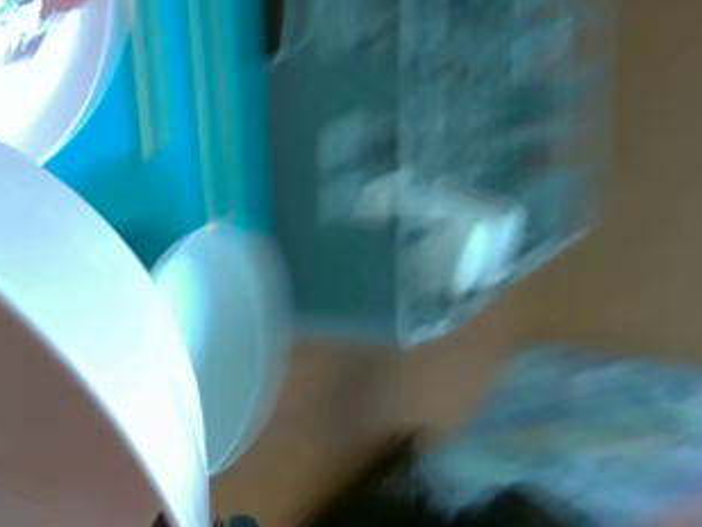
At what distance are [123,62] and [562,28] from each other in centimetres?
50.3

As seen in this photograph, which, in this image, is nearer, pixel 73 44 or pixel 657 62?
pixel 73 44

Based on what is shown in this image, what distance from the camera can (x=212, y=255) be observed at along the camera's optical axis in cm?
36.8

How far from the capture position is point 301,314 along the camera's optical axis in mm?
455

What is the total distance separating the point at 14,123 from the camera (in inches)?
10.56

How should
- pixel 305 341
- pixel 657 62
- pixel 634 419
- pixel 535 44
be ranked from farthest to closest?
1. pixel 634 419
2. pixel 657 62
3. pixel 535 44
4. pixel 305 341

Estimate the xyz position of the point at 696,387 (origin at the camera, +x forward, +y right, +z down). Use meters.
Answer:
(1.015, 0.422, 0.156)

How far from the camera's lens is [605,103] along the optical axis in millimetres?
1005

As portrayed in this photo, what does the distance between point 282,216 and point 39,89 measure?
19.3cm

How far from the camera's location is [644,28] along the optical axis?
38.35 inches

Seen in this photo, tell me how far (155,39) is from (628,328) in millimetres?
836

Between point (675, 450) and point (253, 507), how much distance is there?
724 millimetres

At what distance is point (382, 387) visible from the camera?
686 mm

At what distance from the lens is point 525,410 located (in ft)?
3.638

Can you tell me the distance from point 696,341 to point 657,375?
6.3 cm

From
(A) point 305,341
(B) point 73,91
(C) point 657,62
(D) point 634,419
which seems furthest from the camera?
(D) point 634,419

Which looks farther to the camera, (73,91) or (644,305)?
(644,305)

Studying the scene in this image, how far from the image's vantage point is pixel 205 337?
38.8cm

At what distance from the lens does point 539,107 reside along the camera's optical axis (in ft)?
2.300

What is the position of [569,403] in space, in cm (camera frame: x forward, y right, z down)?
(108.2, 29.1, 19.3)

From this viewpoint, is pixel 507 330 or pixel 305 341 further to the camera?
pixel 507 330

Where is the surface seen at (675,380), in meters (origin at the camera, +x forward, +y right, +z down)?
(1.023, 0.402, 0.150)

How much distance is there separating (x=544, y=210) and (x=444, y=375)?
234 mm
